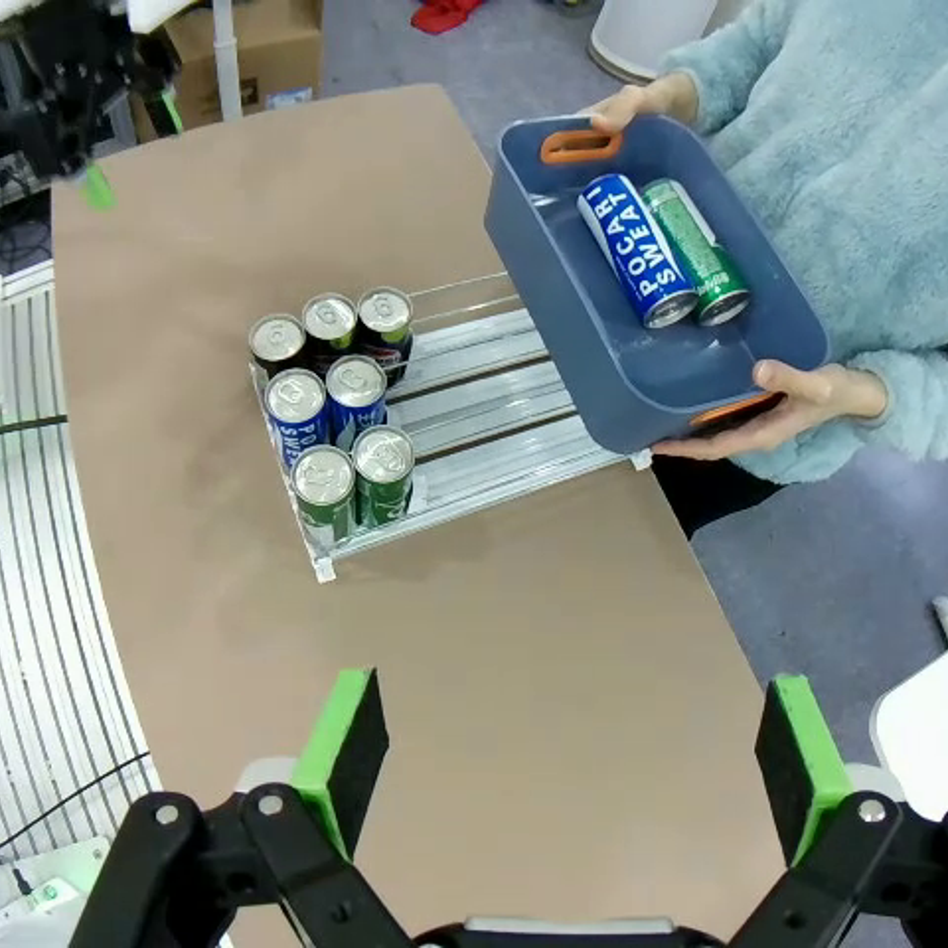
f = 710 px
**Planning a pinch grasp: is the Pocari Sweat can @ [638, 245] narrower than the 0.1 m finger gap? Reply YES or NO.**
YES

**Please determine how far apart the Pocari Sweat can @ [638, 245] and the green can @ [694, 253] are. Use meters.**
roughly 0.048 m

